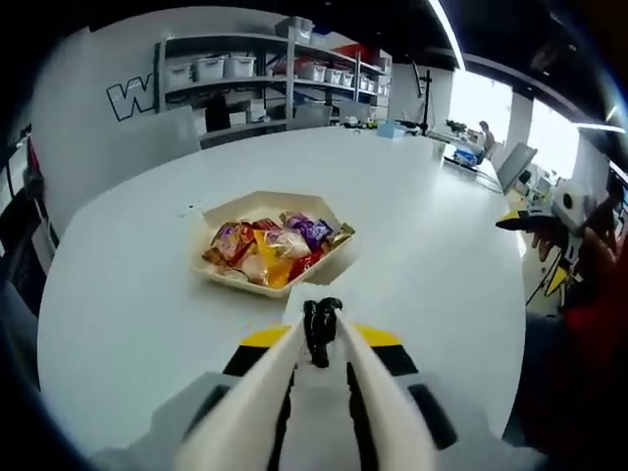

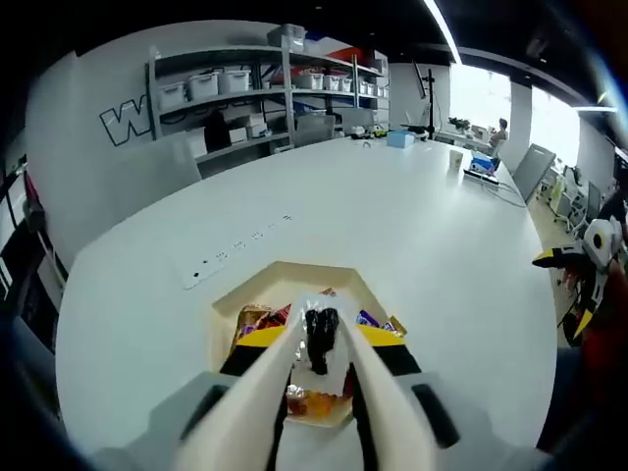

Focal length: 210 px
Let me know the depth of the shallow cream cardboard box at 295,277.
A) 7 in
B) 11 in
B) 11 in
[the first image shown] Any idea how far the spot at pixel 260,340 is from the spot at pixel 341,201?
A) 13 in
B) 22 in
A) 13 in
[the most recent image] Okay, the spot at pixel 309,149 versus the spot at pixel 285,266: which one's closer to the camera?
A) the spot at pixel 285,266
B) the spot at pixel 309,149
A) the spot at pixel 285,266
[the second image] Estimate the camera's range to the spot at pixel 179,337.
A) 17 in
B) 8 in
B) 8 in
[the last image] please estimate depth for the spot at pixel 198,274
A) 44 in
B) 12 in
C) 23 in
B) 12 in
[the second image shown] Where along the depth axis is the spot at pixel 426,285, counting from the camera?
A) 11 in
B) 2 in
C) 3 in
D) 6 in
A) 11 in
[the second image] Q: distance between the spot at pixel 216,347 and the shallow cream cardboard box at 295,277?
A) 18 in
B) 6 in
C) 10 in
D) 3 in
B) 6 in
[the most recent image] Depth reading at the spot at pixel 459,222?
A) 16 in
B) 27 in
A) 16 in
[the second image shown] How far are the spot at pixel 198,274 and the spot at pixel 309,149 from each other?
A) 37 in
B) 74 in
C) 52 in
A) 37 in
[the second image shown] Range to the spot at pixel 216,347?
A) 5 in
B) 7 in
B) 7 in
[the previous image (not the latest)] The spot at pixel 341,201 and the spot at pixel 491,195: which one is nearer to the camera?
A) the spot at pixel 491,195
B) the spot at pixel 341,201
B) the spot at pixel 341,201
